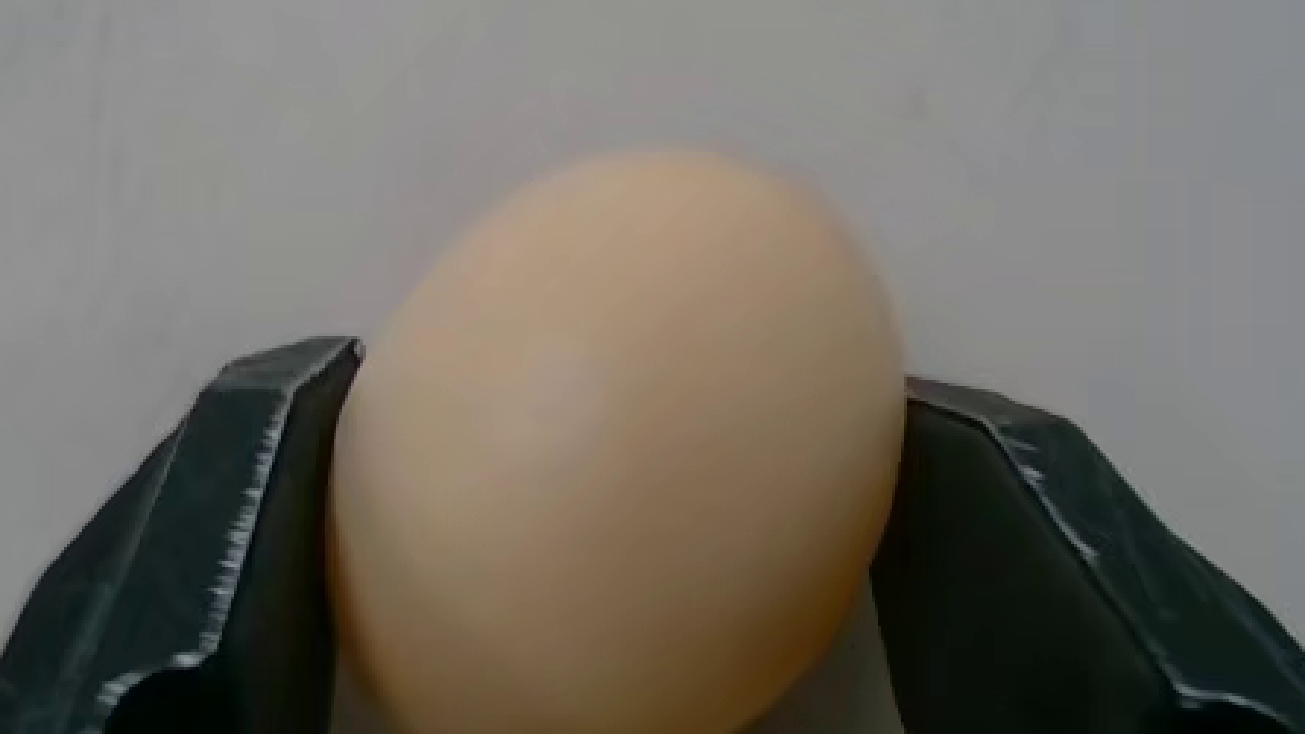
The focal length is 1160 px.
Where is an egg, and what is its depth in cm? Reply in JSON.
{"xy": [621, 431], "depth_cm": 7.5}
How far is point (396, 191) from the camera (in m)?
0.112
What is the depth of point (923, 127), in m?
0.121
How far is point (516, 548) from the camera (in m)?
0.074
